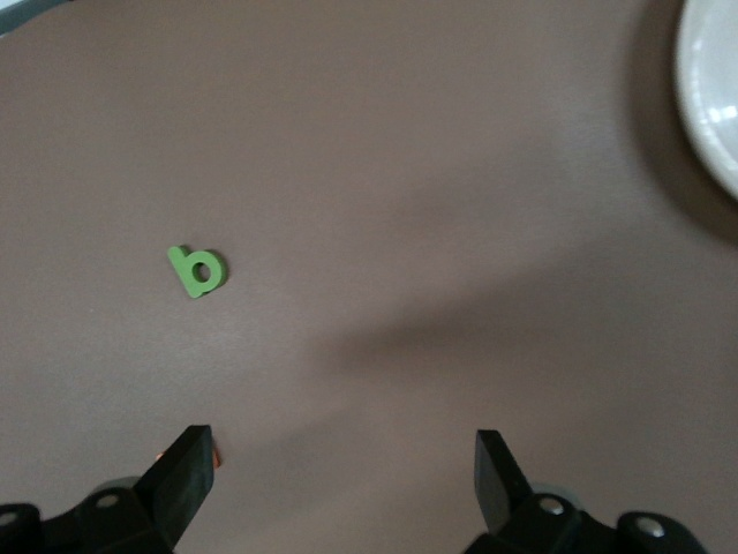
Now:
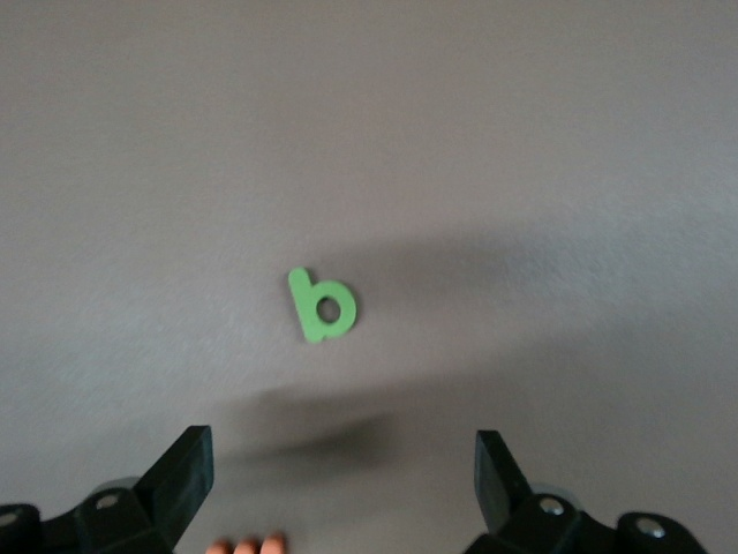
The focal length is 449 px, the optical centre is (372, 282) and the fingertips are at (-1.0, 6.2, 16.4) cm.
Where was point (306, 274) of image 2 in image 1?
[180, 249]
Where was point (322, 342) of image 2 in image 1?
[202, 296]
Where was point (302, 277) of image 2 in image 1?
[177, 252]
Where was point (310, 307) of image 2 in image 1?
[188, 272]
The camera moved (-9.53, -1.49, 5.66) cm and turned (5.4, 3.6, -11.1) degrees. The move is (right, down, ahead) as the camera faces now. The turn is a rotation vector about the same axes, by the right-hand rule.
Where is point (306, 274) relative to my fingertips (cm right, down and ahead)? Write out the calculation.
Match in image 1: (180, 249)
Lens distortion: small
Corrected for the turn = (180, 249) rotated by (-5.4, -3.6, 11.1) degrees = (153, 251)
Parallax in x = 153 − 306 = -153 px
Pixels from centre = 153 − 372 = -219 px
Depth = (focal length × move right − pixels from centre × move ahead) ÷ parallax = (449 × (-9.53) − (-219) × 5.66) ÷ (-153) = (-4278.97 − (-1239.54)) ÷ (-153) = -3039.43 ÷ (-153) = 19.9 cm
Right of the camera = (x − centre x) × depth ÷ focal length = (306 − 372) × 19.9 ÷ 449 = -2.9 cm
Down from the camera = (y − centre y) × depth ÷ focal length = (274 − 282) × 19.9 ÷ 449 = -0.4 cm
Offset = (right, down, depth) − fingertips = (-2.9, -0.4, 19.9) − (-1.0, 6.2, 16.4) = (-1.9, -6.6, 3.5) cm
Is that point where the fingertips would close? no
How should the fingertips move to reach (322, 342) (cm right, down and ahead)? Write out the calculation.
Match in image 1: (202, 296)
Lens distortion: small
Corrected for the turn = (202, 296) rotated by (-5.4, -3.6, 11.1) degrees = (165, 302)
Parallax in x = 165 − 322 = -157 px
Pixels from centre = 165 − 372 = -207 px
Depth = (focal length × move right − pixels from centre × move ahead) ÷ parallax = (449 × (-9.53) − (-207) × 5.66) ÷ (-157) = (-4278.97 − (-1171.62)) ÷ (-157) = -3107.35 ÷ (-157) = 19.8 cm
Right of the camera = (x − centre x) × depth ÷ focal length = (322 − 372) × 19.8 ÷ 449 = -2.2 cm
Down from the camera = (y − centre y) × depth ÷ focal length = (342 − 282) × 19.8 ÷ 449 = 2.6 cm
Offset = (right, down, depth) − fingertips = (-2.2, 2.6, 19.8) − (-1.0, 6.2, 16.4) = (-1.2, -3.6, 3.4) cm
Is that point where the fingertips would close? no
